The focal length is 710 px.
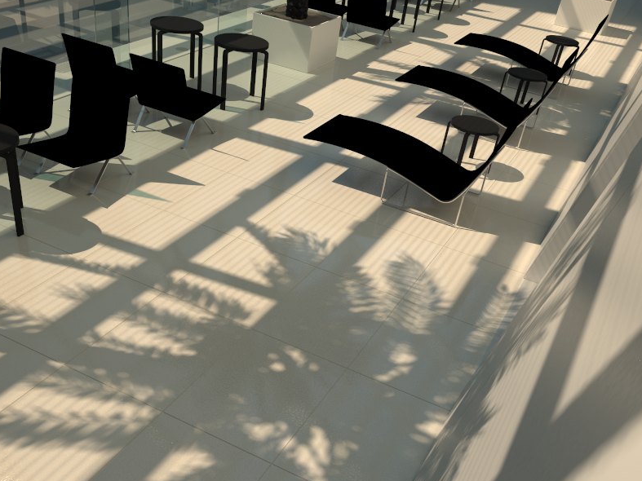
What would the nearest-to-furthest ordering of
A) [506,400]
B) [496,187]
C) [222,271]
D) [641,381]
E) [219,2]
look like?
[641,381]
[506,400]
[222,271]
[496,187]
[219,2]

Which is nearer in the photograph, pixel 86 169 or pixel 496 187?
pixel 86 169

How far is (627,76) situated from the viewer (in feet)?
44.2

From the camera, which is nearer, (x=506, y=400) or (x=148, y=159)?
(x=506, y=400)

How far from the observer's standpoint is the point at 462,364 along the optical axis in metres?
5.37

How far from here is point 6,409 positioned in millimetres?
4314

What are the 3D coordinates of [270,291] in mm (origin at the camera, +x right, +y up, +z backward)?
(-419, -423, -5896)

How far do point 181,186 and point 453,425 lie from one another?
4361 millimetres

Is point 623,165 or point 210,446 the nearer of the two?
point 623,165

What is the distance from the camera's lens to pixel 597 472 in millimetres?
1051

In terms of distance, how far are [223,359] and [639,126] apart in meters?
3.65

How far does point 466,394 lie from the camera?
14.5ft

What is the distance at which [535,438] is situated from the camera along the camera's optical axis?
1.63m

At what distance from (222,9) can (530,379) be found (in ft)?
34.1

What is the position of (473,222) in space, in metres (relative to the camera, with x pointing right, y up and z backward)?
(1.57, 0.17, -7.53)

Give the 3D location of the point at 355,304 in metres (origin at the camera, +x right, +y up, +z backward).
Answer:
(0.28, -0.53, -5.90)

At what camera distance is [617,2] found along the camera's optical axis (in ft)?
65.1

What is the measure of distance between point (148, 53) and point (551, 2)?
11834 mm

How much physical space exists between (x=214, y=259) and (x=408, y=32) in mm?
9274

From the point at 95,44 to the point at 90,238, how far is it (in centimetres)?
285

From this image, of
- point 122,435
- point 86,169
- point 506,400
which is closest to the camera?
point 506,400

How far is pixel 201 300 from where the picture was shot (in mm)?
5651

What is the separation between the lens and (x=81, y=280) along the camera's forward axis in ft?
18.6
